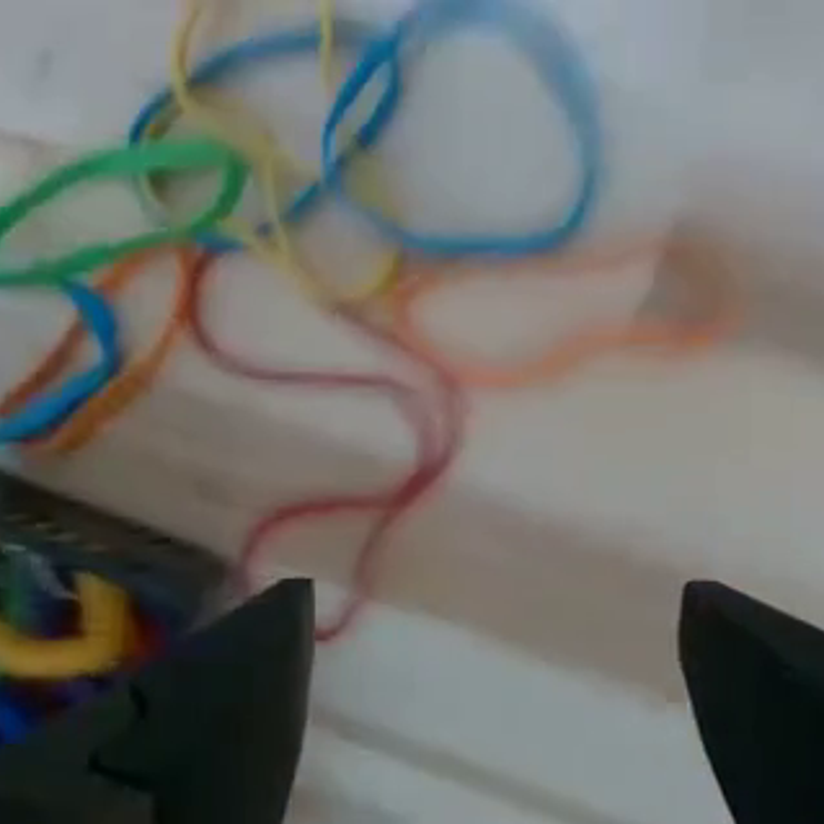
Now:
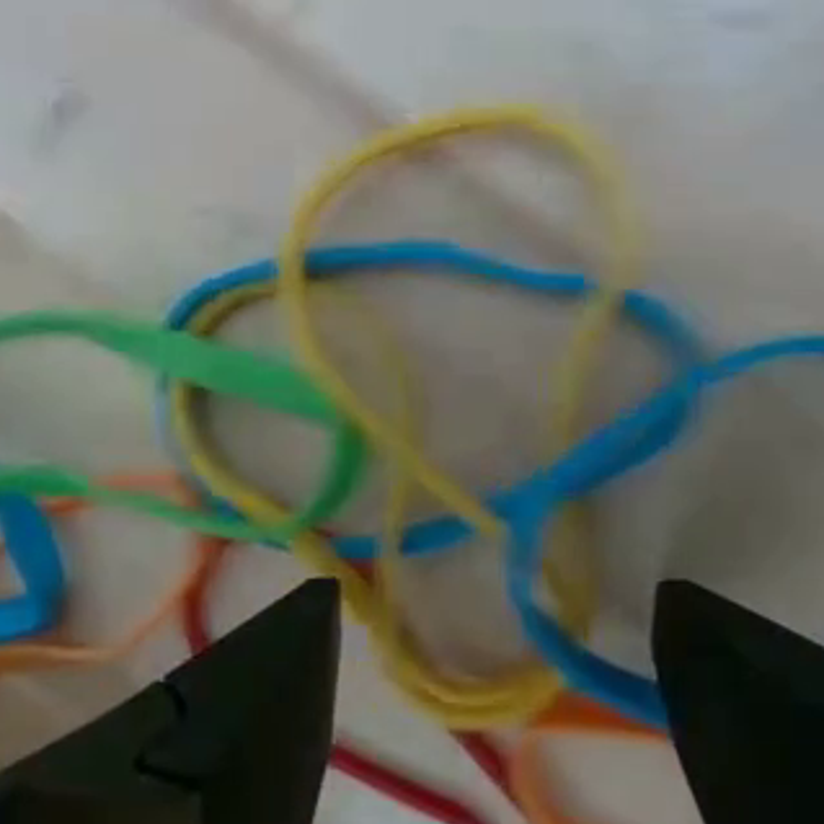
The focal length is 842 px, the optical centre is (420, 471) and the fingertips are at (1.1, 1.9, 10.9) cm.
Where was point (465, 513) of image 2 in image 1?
[318, 179]
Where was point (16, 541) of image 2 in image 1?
[88, 317]
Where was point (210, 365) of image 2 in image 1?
[158, 154]
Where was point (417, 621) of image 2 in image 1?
[310, 257]
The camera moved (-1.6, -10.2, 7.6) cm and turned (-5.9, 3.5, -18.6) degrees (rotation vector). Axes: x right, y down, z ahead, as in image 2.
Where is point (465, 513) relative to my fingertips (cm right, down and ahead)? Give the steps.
Match in image 1: (318, 179)
Lens distortion: small
With the camera's turn undone = (318, 179) rotated by (5.9, -3.5, 18.6) degrees = (379, 50)
Parallax in y = 50 - 513 = -463 px
Pixels from centre = 50 - 471 = -421 px
Depth = (focal length · move down - pixels from centre · move ahead) / parallax = (842 · (-10.2) - (-421) · 7.6) / (-463) = (-8588.4 - (-3199.6)) / (-463) = -5388.8 / (-463) = 11.6 cm
Right of the camera = (x - centre x) · depth / focal length = (465 - 420) · 11.6 / 842 = 0.6 cm
Down from the camera = (y - centre y) · depth / focal length = (513 - 471) · 11.6 / 842 = 0.6 cm
From the fingertips = (right, down, depth) - fingertips = (0.6, 0.6, 11.6) - (1.1, 1.9, 10.9) = (-0.5, -1.3, 0.7) cm
Between the fingers? maybe
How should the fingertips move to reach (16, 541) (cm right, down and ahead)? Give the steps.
Match in image 1: (88, 317)
Lens distortion: small
With the camera's turn undone = (88, 317) rotated by (5.9, -3.5, 18.6) degrees = (102, 108)
Parallax in y = 108 - 541 = -433 px
Pixels from centre = 108 - 471 = -363 px
Depth = (focal length · move down - pixels from centre · move ahead) / parallax = (842 · (-10.2) - (-363) · 7.6) / (-433) = (-8588.4 - (-2758.8)) / (-433) = -5829.6 / (-433) = 13.5 cm
Right of the camera = (x - centre x) · depth / focal length = (16 - 420) · 13.5 / 842 = -6.5 cm
Down from the camera = (y - centre y) · depth / focal length = (541 - 471) · 13.5 / 842 = 1.1 cm
From the fingertips = (right, down, depth) - fingertips = (-6.5, 1.1, 13.5) - (1.1, 1.9, 10.9) = (-7.6, -0.8, 2.6) cm
Between the fingers? no
